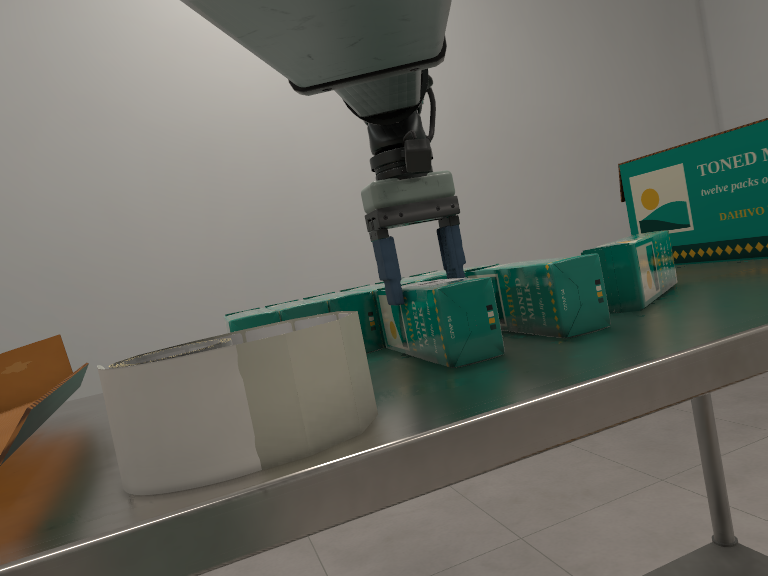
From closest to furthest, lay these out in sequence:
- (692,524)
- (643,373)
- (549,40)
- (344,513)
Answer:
(344,513), (643,373), (692,524), (549,40)

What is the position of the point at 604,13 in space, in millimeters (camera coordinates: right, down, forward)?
(1093, -1361, 2710)

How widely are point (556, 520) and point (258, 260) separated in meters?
1.412

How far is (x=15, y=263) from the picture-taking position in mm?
1864

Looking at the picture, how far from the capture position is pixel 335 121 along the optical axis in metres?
2.245

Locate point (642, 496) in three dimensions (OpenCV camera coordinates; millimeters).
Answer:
(873, 704, 1845)

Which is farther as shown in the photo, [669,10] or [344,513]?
[669,10]

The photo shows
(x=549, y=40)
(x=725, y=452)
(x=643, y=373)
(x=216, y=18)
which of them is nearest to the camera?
(x=216, y=18)

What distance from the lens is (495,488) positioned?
6.947 feet

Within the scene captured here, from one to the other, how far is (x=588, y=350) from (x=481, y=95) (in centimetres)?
220.7

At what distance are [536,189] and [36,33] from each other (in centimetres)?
207.5

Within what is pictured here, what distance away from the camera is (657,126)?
9.216 ft

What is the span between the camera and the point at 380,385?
0.509 m

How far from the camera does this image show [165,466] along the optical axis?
0.331 metres

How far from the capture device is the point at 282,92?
2176 mm

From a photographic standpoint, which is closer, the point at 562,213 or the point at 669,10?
the point at 562,213

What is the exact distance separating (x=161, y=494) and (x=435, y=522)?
70.46 inches

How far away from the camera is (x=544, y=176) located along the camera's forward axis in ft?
8.453

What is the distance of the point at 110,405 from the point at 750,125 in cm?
95.4

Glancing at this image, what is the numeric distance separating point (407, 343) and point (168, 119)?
1779mm

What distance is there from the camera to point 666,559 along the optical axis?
1.492 meters

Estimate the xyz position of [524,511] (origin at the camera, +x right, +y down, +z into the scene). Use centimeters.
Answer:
(48.8, 77.7, 189.9)

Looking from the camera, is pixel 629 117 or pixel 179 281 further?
pixel 629 117
